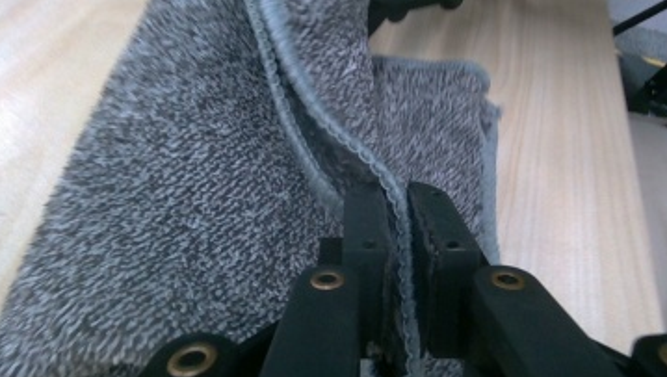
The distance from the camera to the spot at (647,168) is two hundred sixty-nine millimetres.
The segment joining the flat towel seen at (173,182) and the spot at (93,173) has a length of twenty-two millimetres.
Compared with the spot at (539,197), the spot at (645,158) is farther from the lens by one hundred seven millimetres.
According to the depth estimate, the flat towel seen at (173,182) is one hundred seventeen millimetres from the camera.
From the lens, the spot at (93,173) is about one hundred seventeen millimetres away.
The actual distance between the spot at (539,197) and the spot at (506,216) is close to twenty millimetres.
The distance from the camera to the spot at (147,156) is one hundred twenty-one millimetres.
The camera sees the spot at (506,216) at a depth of one hundred sixty millimetres.
